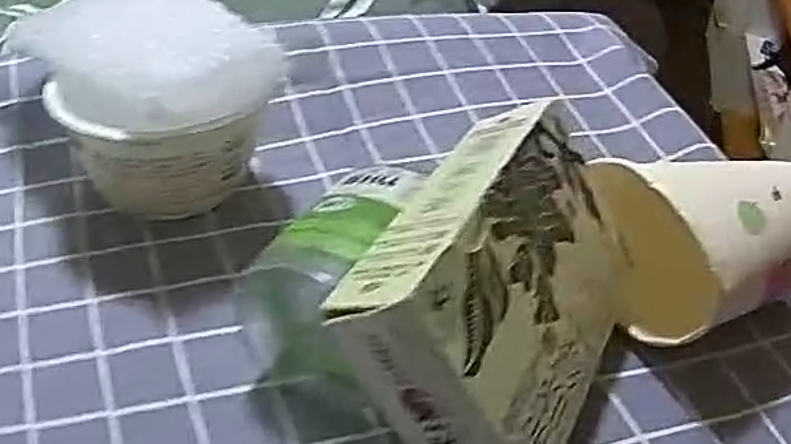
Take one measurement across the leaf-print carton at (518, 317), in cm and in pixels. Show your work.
Physical span ~ 8.0 cm
Edges: (402, 207), (592, 388)
Span in pixels = sqrt((592 - 402)**2 + (388 - 207)**2) = 262 px
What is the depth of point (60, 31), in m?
0.322
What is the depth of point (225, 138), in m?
0.297
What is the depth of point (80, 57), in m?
0.300
